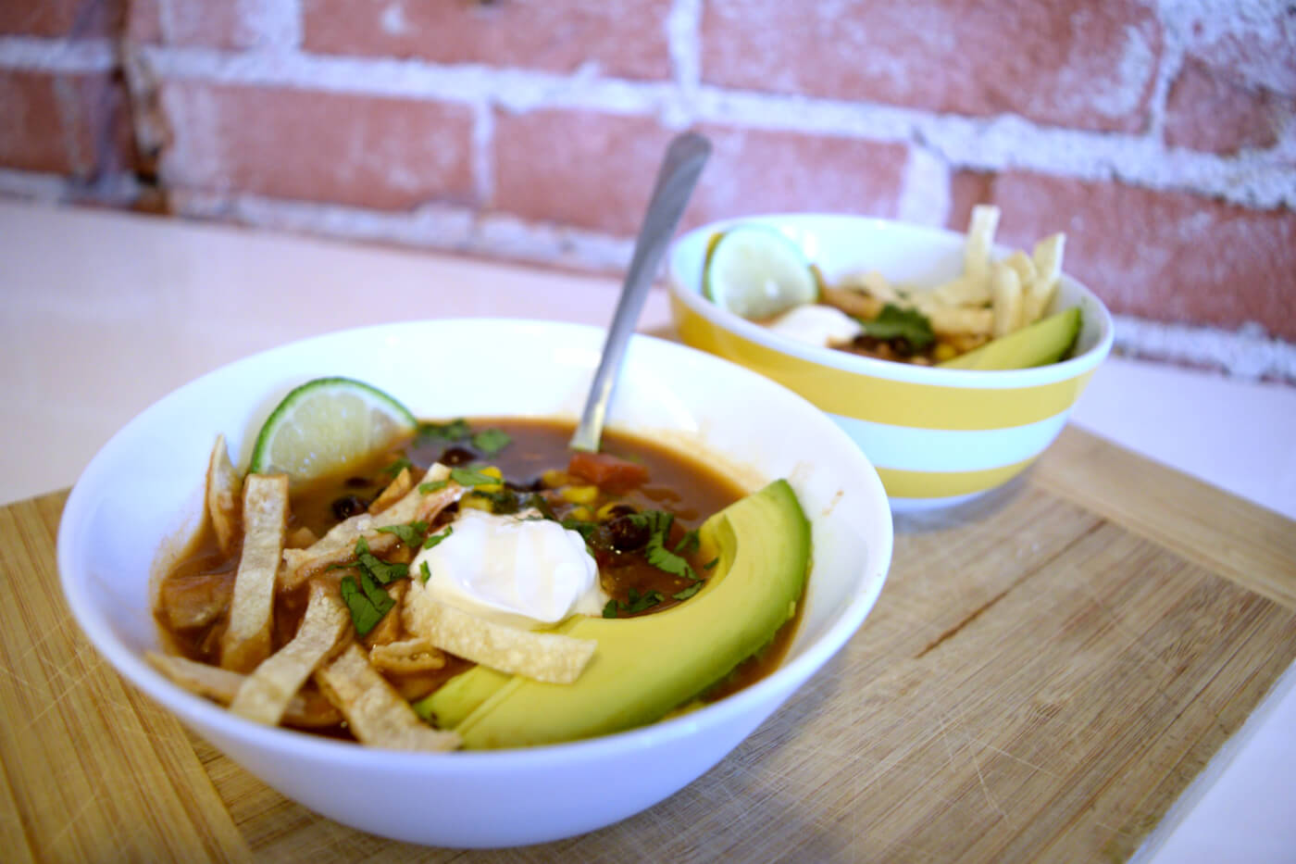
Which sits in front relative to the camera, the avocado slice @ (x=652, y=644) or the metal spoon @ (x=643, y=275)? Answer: the avocado slice
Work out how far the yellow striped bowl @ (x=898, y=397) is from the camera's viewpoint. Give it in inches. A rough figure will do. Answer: 14 in
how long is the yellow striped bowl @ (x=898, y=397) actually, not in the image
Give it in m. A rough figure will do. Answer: 0.12 m
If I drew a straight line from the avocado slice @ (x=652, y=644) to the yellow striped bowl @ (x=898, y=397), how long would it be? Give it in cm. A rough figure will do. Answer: 12 cm
